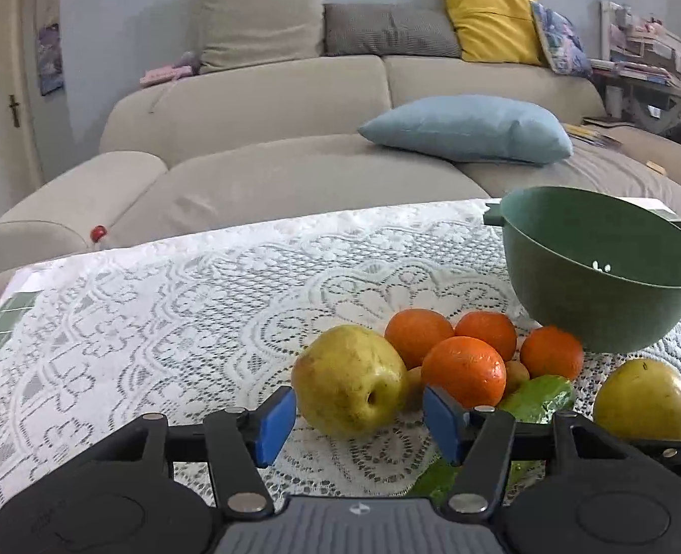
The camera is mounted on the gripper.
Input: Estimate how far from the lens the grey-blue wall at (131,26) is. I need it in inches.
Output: 40.8
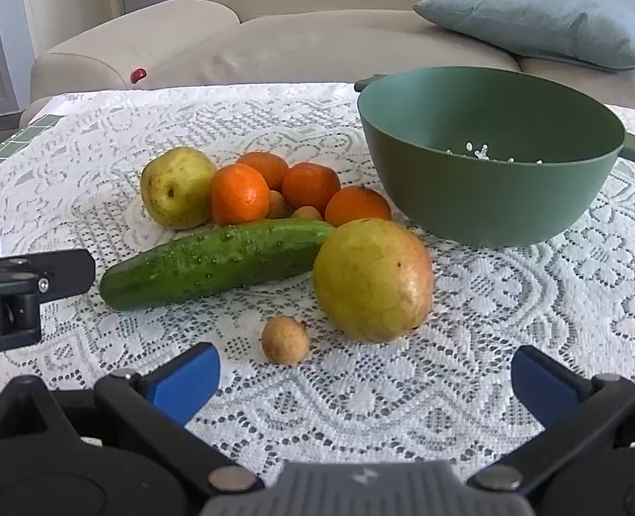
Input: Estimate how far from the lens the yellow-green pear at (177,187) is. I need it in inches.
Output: 12.3
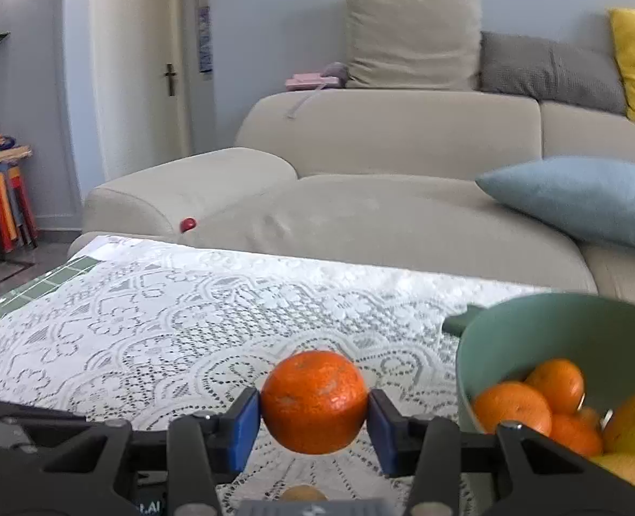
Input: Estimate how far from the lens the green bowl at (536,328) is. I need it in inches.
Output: 9.2
